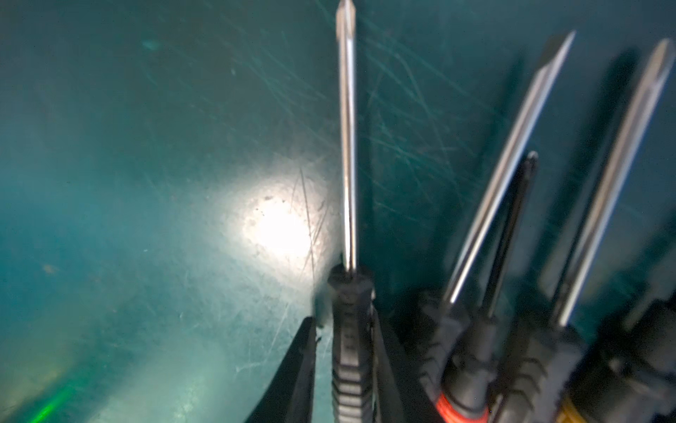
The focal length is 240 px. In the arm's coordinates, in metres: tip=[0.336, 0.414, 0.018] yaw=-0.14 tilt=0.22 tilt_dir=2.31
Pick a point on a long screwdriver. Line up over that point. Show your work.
Long screwdriver: at (350, 395)
Spot straight below the gripper: (349, 342)
Gap right in the picture ≈ 0.003 m
Gap up in the picture ≈ -0.007 m
Picture right, in the arm's axes = (cos(yaw), sin(yaw)) = (cos(-0.14), sin(-0.14)) = (0.990, -0.140)
Picture up, in the arm's axes = (-sin(yaw), cos(yaw)) = (0.140, 0.990)
Move = gap right * picture right + gap up * picture up = 0.003 * (0.990, -0.140) + (-0.007) * (0.140, 0.990) = (0.002, -0.007) m
Goal = tip + move = (0.336, 0.414) + (0.002, -0.007) = (0.338, 0.407) m
Distance to move = sqrt(0.002^2 + (-0.007)^2) = 0.007 m
Already lined up (within 0.02 m)? 0.007 < 0.02, so yes
